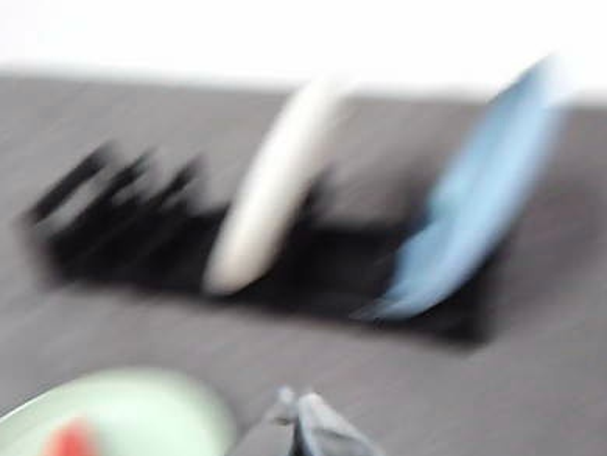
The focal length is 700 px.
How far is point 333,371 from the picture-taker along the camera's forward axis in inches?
20.62

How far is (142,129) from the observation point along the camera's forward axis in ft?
2.85

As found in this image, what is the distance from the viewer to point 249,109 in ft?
2.87

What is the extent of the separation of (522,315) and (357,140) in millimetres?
307

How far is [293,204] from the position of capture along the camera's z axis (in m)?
0.51

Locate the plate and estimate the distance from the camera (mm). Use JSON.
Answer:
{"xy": [164, 434], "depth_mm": 488}

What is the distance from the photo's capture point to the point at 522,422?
46.7 cm

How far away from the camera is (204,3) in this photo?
885mm

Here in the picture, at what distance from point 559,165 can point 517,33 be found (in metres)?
0.17

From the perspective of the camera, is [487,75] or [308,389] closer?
[308,389]

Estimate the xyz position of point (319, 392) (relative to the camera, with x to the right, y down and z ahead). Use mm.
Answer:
(12, 122, 509)

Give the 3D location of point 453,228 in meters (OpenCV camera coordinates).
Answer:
(0.098, 0.000, 0.460)

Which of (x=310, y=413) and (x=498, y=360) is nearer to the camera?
(x=310, y=413)

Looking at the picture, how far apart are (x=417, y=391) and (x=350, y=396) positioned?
48 millimetres

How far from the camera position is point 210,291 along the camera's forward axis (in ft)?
1.95

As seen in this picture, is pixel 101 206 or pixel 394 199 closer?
pixel 101 206

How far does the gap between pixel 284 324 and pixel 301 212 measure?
0.305 ft

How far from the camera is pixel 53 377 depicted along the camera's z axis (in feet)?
1.82
